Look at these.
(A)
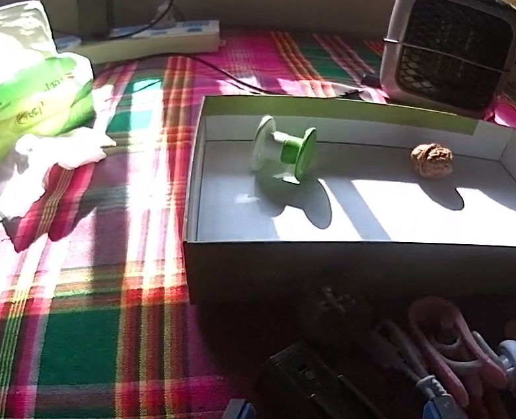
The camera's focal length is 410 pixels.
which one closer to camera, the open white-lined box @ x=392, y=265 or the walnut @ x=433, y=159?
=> The open white-lined box.
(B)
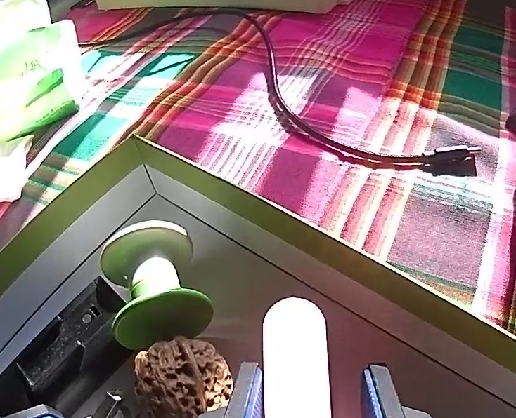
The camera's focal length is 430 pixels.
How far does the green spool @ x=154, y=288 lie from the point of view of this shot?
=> 128 mm.
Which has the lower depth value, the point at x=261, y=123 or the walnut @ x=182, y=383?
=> The walnut @ x=182, y=383.
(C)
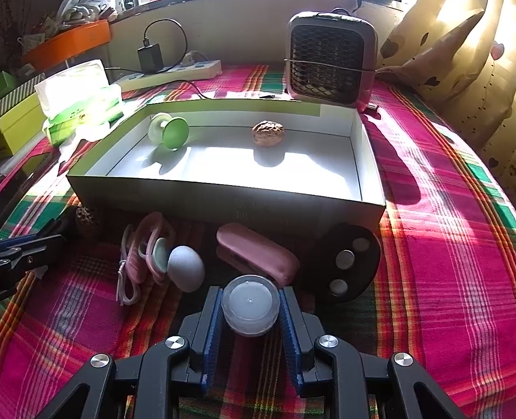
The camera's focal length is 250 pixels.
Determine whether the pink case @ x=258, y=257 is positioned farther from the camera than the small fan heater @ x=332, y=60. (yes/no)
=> No.
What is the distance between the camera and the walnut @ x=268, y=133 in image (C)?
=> 220 mm.
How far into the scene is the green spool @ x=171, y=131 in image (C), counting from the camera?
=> 228 mm.
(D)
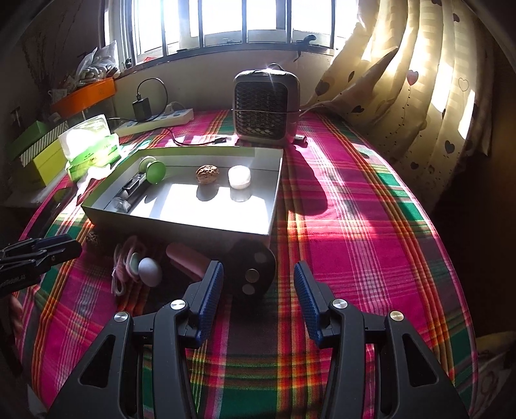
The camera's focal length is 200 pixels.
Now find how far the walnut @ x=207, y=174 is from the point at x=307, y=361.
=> 221 mm.
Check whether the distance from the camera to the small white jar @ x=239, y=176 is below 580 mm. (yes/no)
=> Yes.
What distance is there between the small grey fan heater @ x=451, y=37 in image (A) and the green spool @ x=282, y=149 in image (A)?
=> 209 mm.
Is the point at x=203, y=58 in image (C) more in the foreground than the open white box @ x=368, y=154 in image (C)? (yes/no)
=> No.
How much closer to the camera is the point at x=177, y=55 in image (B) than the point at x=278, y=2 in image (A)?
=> 298 mm.
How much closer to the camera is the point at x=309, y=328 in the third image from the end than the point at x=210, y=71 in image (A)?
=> 288 mm.
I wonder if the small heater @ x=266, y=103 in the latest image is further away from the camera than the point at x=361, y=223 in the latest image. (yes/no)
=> Yes.
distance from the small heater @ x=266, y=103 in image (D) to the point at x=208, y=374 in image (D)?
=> 343 mm.
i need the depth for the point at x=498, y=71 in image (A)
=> 310 mm.
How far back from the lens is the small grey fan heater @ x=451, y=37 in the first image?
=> 312 mm.
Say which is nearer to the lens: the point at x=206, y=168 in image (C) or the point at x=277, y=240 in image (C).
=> The point at x=277, y=240 in image (C).
